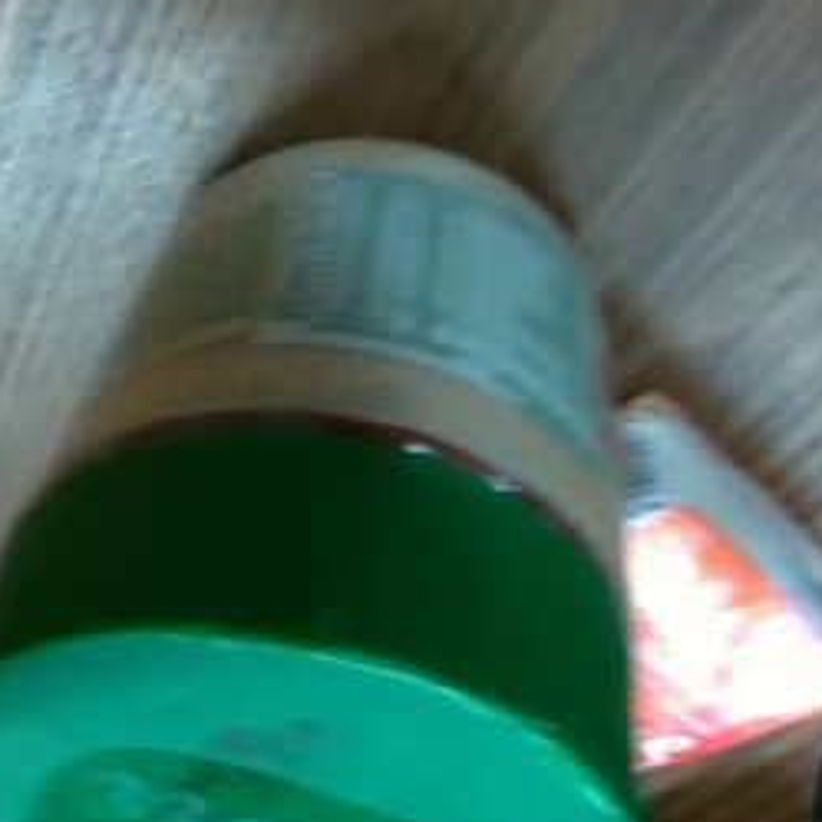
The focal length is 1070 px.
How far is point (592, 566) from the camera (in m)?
0.100
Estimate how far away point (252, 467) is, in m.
0.094
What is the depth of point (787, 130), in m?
0.134
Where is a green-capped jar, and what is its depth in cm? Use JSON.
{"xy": [278, 751], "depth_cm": 8.8}
